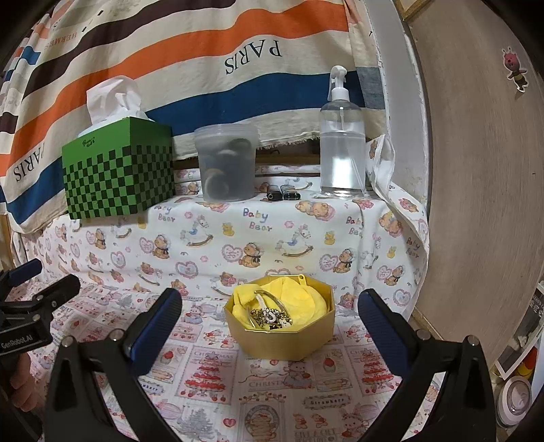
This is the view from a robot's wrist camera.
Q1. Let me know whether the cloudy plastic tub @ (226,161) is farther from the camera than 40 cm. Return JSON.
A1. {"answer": false}

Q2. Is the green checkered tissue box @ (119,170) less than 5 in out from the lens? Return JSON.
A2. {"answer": false}

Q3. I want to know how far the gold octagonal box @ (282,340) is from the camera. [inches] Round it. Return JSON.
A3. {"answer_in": 7}

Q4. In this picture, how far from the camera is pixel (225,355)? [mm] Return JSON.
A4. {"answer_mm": 193}

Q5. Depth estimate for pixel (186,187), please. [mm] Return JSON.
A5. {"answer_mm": 360}

